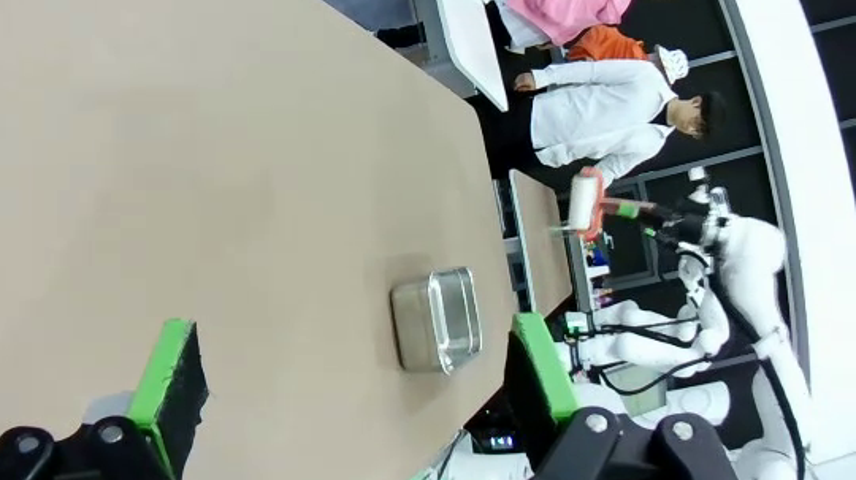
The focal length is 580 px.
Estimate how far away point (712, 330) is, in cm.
178.4
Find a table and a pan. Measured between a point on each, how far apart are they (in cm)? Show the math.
Table: pixel (160, 102), depth ≈ 40.9 cm
Pan: pixel (439, 322), depth ≈ 66.4 cm
Gap in the image plane ≈ 33.8 cm
Depth gap = 66.4 − 40.9 = 25.5 cm
Straight-line distance = √(gap in the image plane² + depth gap²) = √(33.8² + 25.5²) = 42.3 cm
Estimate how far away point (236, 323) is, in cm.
42.9
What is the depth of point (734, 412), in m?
3.546
